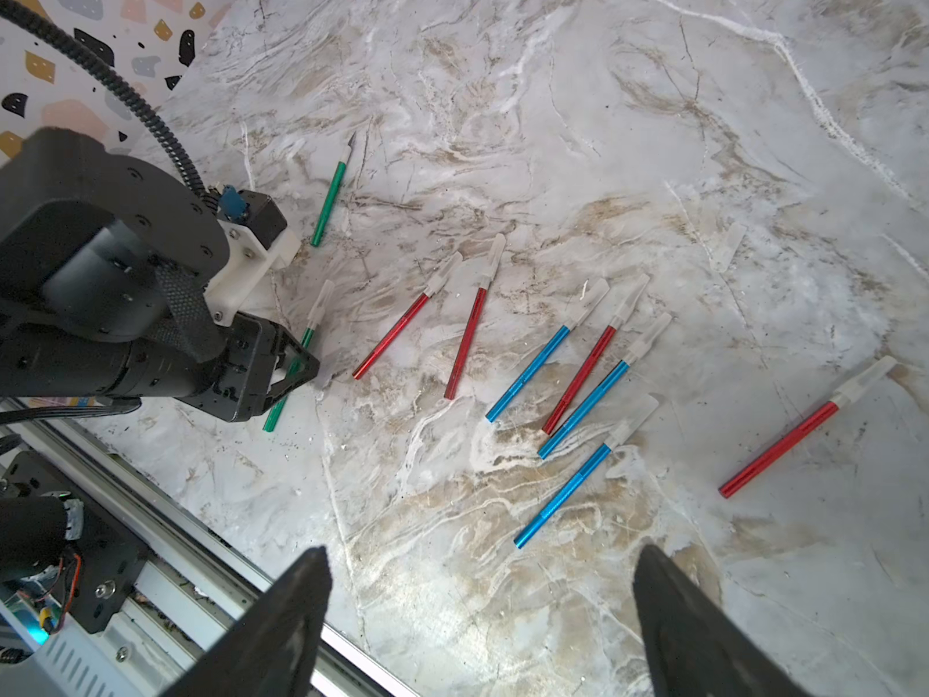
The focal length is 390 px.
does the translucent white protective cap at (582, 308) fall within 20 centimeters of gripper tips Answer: no
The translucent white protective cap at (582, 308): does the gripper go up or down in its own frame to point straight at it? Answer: down
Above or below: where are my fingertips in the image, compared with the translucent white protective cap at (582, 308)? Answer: below
